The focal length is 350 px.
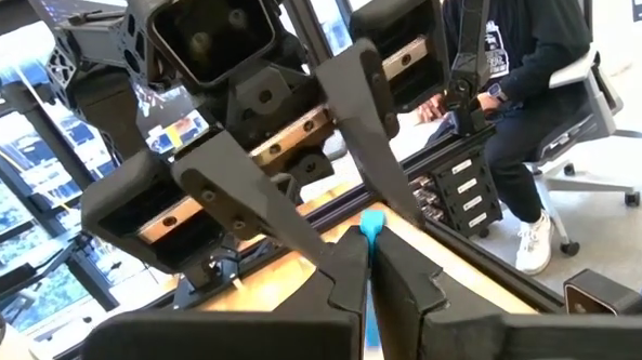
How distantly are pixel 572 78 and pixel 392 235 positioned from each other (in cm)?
124.0

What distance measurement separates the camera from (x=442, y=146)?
0.722 metres

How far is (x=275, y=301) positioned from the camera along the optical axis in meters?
0.540

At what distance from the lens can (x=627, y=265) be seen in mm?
1162

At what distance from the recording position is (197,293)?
620 millimetres

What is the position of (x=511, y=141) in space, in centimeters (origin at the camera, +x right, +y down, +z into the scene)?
(67.9, -13.9, 121.8)

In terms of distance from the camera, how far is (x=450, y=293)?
0.208 feet

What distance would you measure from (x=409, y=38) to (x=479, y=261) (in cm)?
33.0

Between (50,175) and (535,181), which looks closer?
(535,181)

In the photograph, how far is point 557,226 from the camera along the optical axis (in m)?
1.368

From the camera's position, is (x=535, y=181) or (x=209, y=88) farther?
(x=535, y=181)

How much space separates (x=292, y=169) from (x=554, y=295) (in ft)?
1.007

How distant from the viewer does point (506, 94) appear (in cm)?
116.0

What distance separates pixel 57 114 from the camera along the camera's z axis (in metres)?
0.980

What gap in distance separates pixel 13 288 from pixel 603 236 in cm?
250.3

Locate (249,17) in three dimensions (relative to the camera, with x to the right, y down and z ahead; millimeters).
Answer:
(-31, -71, 155)

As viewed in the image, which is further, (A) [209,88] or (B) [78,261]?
(B) [78,261]

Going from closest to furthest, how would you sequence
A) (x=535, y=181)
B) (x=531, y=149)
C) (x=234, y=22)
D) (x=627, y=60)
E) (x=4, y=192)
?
(x=234, y=22)
(x=531, y=149)
(x=535, y=181)
(x=627, y=60)
(x=4, y=192)

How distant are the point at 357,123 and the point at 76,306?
9.011 feet

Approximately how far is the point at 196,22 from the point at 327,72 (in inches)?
2.28

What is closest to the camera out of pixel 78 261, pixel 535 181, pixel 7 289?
pixel 535 181

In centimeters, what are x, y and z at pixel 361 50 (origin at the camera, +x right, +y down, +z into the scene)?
(1.7, -5.6, 14.9)

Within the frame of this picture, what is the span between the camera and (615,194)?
1.475 metres
